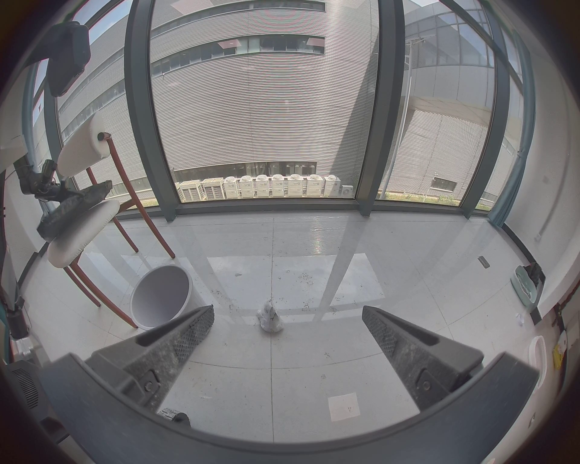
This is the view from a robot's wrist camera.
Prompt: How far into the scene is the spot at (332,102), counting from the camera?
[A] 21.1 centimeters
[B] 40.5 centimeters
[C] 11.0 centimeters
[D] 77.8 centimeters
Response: D

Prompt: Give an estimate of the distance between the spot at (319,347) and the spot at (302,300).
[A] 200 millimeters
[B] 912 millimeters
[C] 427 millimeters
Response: A

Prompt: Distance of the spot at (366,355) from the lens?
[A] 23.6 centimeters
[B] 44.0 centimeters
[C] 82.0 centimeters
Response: B

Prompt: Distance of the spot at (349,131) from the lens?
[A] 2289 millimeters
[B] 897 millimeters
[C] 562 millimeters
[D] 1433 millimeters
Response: B

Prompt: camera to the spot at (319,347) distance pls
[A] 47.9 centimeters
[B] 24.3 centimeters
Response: A

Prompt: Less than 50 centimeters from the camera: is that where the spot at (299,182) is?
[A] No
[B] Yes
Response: A

